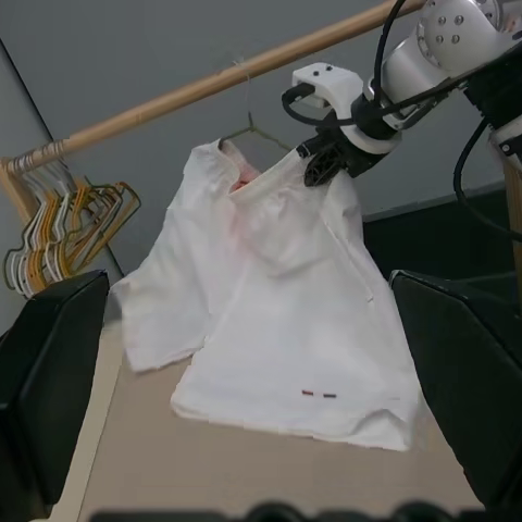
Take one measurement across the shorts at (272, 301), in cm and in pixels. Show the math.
Real size ≈ 28.6 cm
Edges: (253, 428), (295, 149)
Size in the image = √((295 - 253)² + (428 - 149)²) = 282 px
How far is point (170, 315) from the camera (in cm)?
55.5
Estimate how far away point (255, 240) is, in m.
0.510
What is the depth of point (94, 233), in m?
0.708
